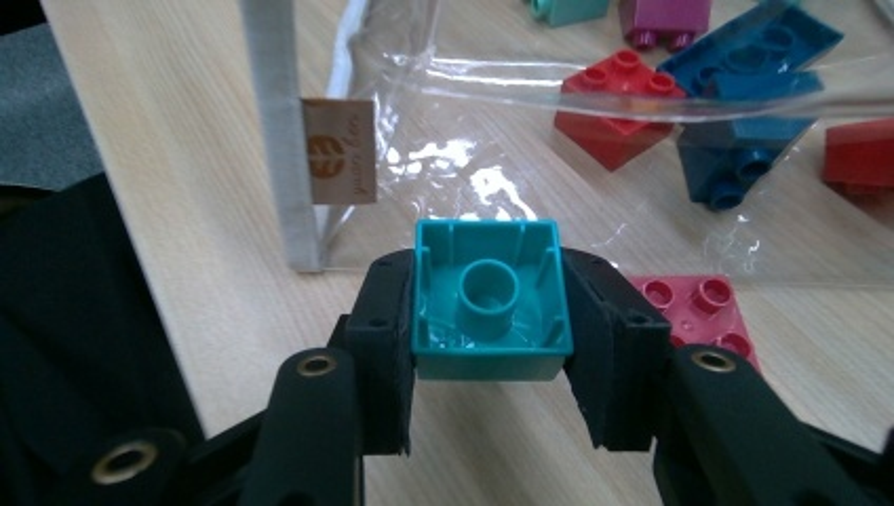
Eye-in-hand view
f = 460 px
Q: Edge to edge, how wide is the small label? In mm, please. No need to be exact.
A: ~17 millimetres.
Q: What's the biggest dimension of the small label? In mm, please. No need to be exact.
A: ~29 millimetres.
Q: Which is nearer to us in this shot, the red block at (859, 171) or the teal block at (492, 327)?
A: The teal block.
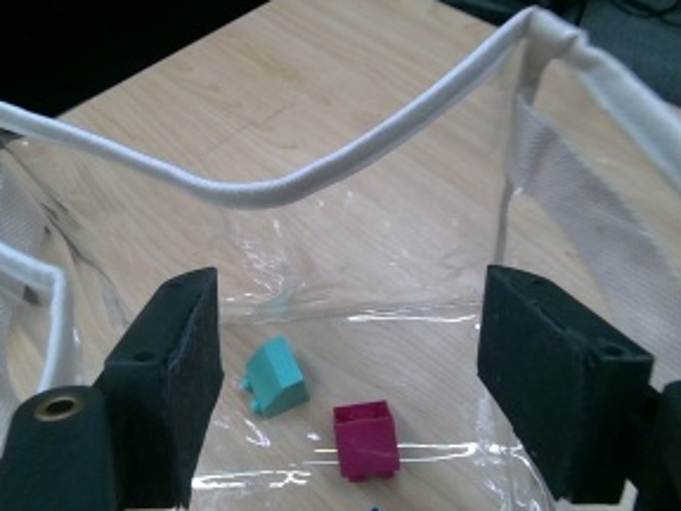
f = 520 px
Q: Edge to edge, how wide is the magenta toy brick at (365, 422)? In mm, please. No need to be exact.
A: ~31 millimetres.
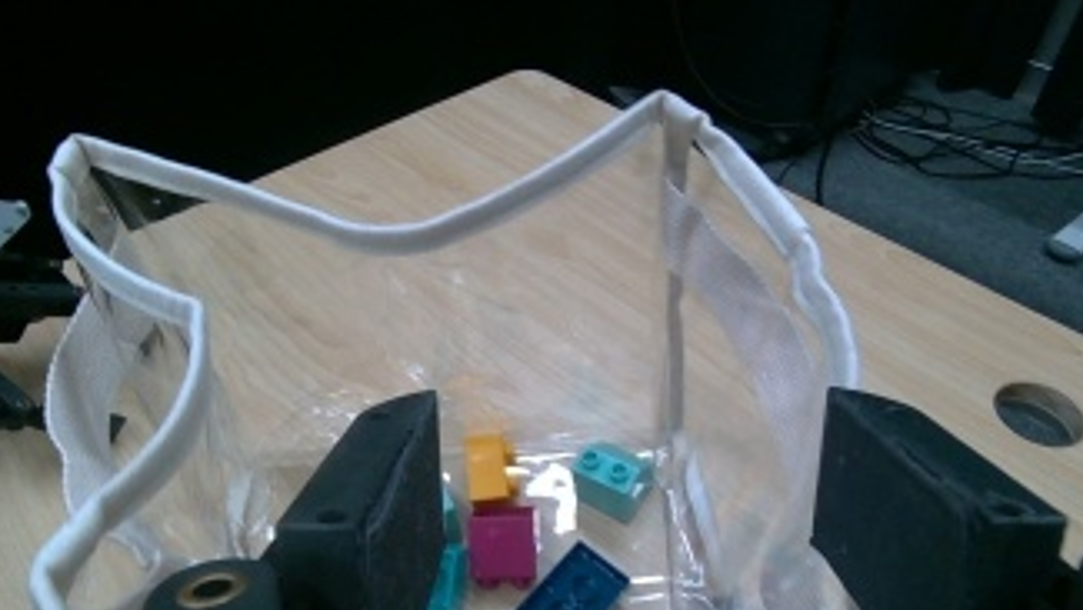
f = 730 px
Q: Edge to edge, how wide is the teal block at (611, 471)? In mm, please. No need to be exact.
A: ~38 millimetres.
